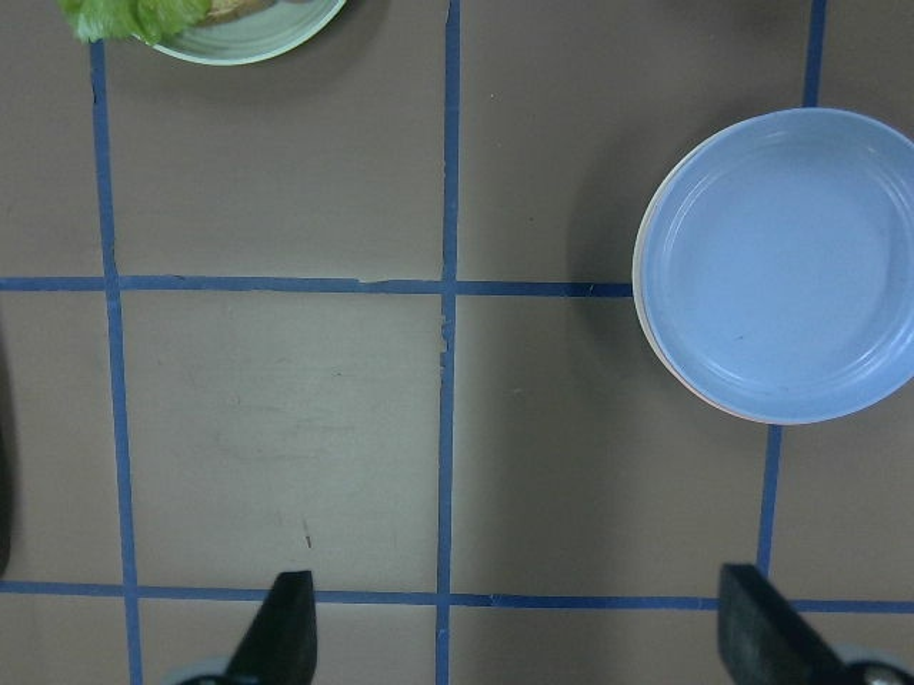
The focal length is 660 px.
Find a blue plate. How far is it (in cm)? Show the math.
Location: (773, 278)
Endpoints: (773, 113), (773, 421)
Size in the image = 421 - 113 = 308 px
Actual size ≈ 20.3 cm
Distance from the camera = focal length * actual size / size in the image = 660 * 20.3 / 308 = 43.5 cm
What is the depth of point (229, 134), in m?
0.46
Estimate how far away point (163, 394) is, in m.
0.49
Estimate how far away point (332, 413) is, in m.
0.49
